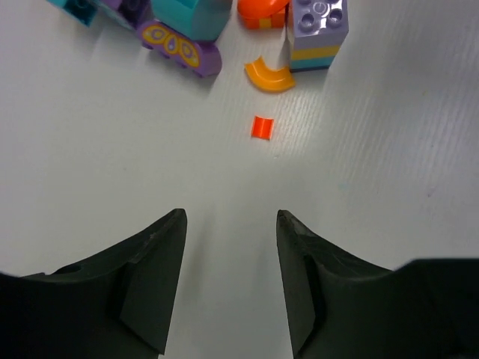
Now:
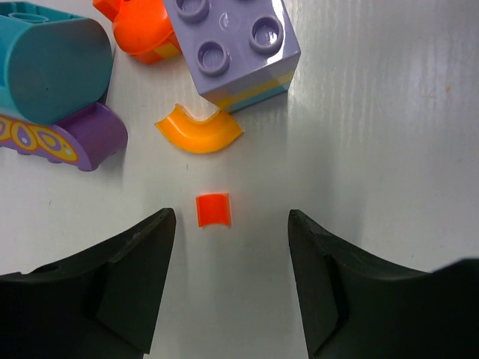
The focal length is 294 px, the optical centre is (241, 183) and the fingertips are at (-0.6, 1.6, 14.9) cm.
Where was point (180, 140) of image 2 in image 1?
[255, 78]
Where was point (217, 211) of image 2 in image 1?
[264, 130]
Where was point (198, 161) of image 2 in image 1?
[261, 95]
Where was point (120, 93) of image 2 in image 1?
[226, 42]
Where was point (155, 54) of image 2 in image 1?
[258, 23]
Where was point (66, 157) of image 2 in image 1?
[192, 63]
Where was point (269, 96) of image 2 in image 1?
[318, 66]
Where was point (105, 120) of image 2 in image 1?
[215, 53]
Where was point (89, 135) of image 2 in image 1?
[206, 57]
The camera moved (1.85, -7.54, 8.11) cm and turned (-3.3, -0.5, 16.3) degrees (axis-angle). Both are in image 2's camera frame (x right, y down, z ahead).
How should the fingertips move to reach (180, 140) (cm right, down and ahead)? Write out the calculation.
In image 1: (255, 78)
Lens distortion: small
With the camera's turn undone = (255, 78) rotated by (3.3, 0.5, -16.3) degrees = (225, 59)
Shift in y = 59 - 140 = -81 px
Pixels from centre = 59 - 183 = -124 px
Depth = (focal length * move down - pixels from centre * move ahead) / shift = (294 * (-7.54) - (-124) * 8.11) / (-81) = (-2216.76 - (-1005.64)) / (-81) = -1211.12 / (-81) = 15.0 cm
Right of the camera = (x - centre x) * depth / focal length = (180 - 241) * 15.0 / 294 = -3.1 cm
Down from the camera = (y - centre y) * depth / focal length = (140 - 183) * 15.0 / 294 = -2.2 cm
Offset = (right, down, depth) - fingertips = (-3.1, -2.2, 15.0) - (-0.6, 1.6, 14.9) = (-2.5, -3.8, 0.1) cm
If I closed now, would that point be between the fingertips? no
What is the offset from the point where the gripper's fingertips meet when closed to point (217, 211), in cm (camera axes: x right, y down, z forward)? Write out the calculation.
In image 1: (264, 130)
Lens distortion: small
With the camera's turn undone = (264, 130) rotated by (3.3, 0.5, -16.3) degrees = (248, 108)
Shift in y = 108 - 211 = -103 px
Pixels from centre = 108 - 183 = -75 px
Depth = (focal length * move down - pixels from centre * move ahead) / shift = (294 * (-7.54) - (-75) * 8.11) / (-103) = (-2216.76 - (-608.25)) / (-103) = -1608.51 / (-103) = 15.6 cm
Right of the camera = (x - centre x) * depth / focal length = (217 - 241) * 15.6 / 294 = -1.3 cm
Down from the camera = (y - centre y) * depth / focal length = (211 - 183) * 15.6 / 294 = 1.5 cm
Offset = (right, down, depth) - fingertips = (-1.3, 1.5, 15.6) - (-0.6, 1.6, 14.9) = (-0.7, -0.1, 0.7) cm
If I closed now, would that point be between the fingertips? maybe
